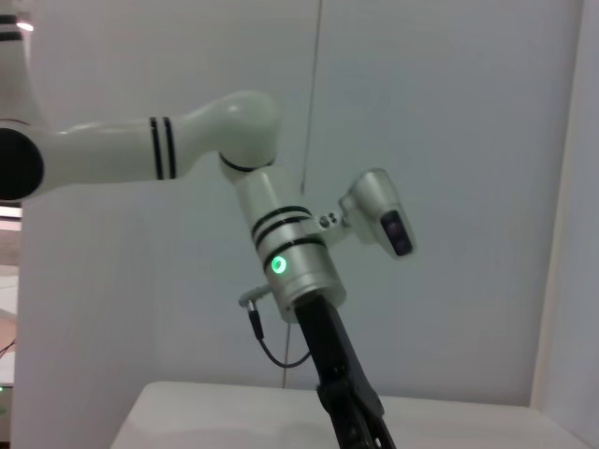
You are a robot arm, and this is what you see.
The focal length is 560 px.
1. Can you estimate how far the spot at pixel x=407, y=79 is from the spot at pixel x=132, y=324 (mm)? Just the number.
505
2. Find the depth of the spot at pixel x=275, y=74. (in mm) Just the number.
768
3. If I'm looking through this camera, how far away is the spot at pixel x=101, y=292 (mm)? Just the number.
779
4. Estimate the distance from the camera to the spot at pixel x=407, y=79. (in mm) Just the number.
779
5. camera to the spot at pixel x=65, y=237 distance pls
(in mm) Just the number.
772
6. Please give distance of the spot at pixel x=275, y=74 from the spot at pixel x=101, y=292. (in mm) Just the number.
380
